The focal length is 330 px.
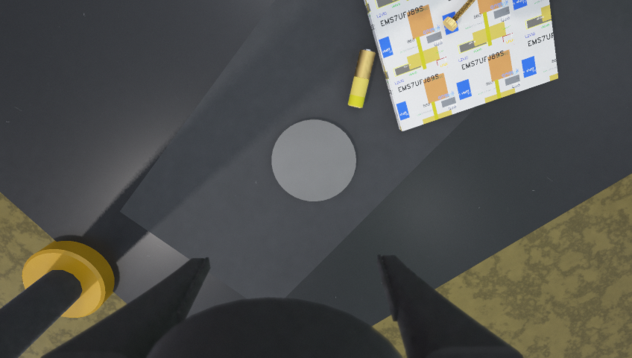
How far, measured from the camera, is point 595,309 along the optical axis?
1506mm

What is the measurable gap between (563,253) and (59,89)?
1746mm

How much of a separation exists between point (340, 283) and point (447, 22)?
28.6 cm

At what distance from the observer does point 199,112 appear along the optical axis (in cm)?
32.4

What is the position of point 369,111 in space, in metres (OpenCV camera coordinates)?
(0.052, -0.066, 0.323)

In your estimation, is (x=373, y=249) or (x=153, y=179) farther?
(x=373, y=249)

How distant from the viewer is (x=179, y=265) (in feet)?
1.246

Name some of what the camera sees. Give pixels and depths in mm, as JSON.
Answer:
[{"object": "battery", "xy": [361, 77], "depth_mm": 299}, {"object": "bolt", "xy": [452, 21], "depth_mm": 275}, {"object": "coaster", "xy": [314, 159], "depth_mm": 334}]

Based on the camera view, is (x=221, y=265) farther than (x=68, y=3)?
Yes

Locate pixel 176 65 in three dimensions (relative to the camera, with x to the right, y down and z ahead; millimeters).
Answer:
(-131, -106, 311)

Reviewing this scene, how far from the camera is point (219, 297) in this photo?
0.394 metres

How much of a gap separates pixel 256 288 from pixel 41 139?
272 mm

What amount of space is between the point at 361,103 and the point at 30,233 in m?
1.680

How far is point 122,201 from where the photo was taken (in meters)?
0.355

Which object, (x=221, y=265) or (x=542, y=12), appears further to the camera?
(x=221, y=265)

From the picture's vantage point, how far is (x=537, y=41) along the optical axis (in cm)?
29.0

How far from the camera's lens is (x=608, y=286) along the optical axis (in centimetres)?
146.7

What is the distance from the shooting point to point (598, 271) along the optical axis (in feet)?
4.729
